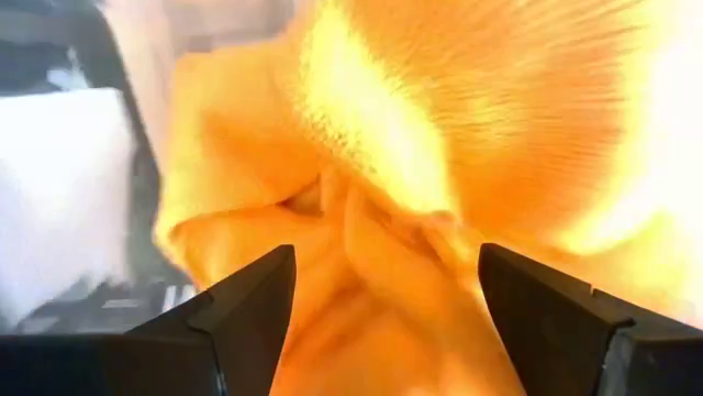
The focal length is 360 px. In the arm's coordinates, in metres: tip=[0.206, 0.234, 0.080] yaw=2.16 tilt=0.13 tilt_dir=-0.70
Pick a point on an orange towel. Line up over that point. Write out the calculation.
Orange towel: pixel (433, 127)
Spot straight below the gripper: (399, 171)
Gap right in the picture ≈ 0.012 m
Gap up in the picture ≈ 0.035 m
Picture right, in the arm's axes = (cos(yaw), sin(yaw)) = (cos(2.16), sin(2.16)) = (-0.556, 0.831)
Picture up, in the arm's axes = (-sin(yaw), cos(yaw)) = (-0.831, -0.556)
Move = gap right × picture right + gap up × picture up = 0.012 × (-0.556, 0.831) + 0.035 × (-0.831, -0.556) = (-0.036, -0.009) m
Target = tip + move = (0.206, 0.234) + (-0.036, -0.009) = (0.170, 0.225) m
Length of the move = √((-0.036)² + (-0.009)²) = 0.037 m
Lined up already (within 0.02 m)? 0.037 ≥ 0.02, so no
